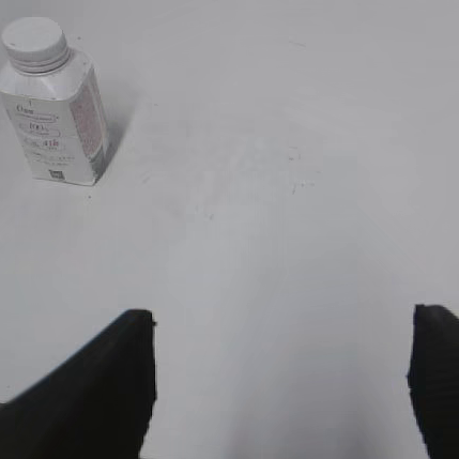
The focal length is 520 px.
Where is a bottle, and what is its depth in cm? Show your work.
Location: (55, 124)
Edges: (10, 120), (97, 85)
Size in pixels = √((97 - 10)² + (120 - 85)²) = 94 px
Physical size ≈ 6.7 cm
Distance = focal length · physical size / size in pixels = 520 · 6.7 / 94 = 37.1 cm
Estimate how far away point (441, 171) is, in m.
0.49
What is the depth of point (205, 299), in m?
0.39
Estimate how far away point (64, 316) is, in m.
0.38
